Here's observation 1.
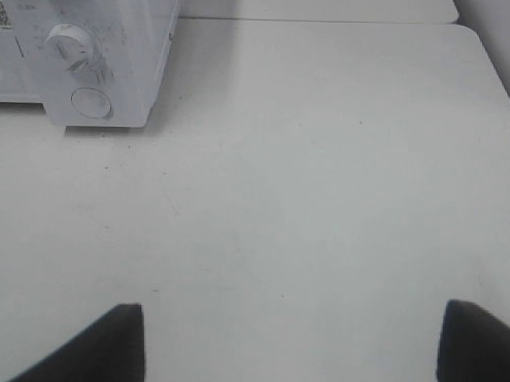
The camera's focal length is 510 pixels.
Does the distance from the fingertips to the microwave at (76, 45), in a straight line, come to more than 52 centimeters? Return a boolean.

False

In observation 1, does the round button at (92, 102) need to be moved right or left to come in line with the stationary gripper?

Right.

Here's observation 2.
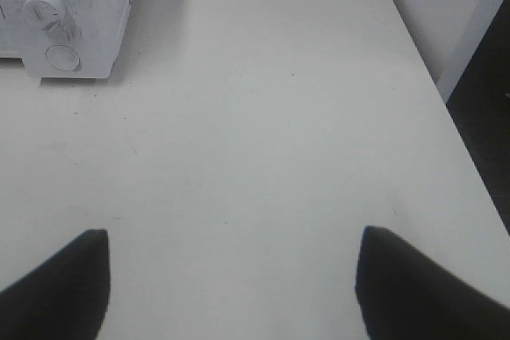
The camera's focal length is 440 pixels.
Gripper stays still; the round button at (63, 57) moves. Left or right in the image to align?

Right.

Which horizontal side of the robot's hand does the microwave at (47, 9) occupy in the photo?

Left.

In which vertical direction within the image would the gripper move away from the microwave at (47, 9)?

Down.

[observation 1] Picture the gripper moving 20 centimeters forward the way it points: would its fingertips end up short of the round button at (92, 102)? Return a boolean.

True

